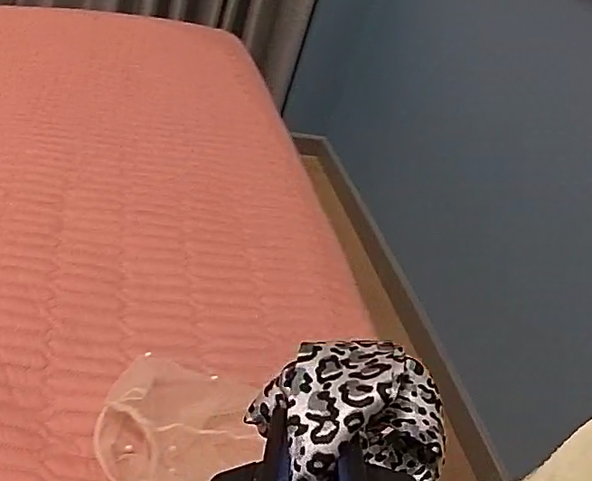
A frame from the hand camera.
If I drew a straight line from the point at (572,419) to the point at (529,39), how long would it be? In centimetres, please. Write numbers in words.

seventy centimetres

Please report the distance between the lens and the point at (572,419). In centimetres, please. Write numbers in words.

eighty-one centimetres

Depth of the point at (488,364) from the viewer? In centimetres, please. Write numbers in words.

one hundred two centimetres

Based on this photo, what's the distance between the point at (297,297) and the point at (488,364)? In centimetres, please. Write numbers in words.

sixty-four centimetres

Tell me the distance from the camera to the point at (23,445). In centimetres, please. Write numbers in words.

thirty-three centimetres

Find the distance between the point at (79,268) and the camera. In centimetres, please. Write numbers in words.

forty-eight centimetres

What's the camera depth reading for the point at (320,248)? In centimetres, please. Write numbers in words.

sixty-two centimetres

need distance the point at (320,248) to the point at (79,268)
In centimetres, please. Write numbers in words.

twenty-six centimetres

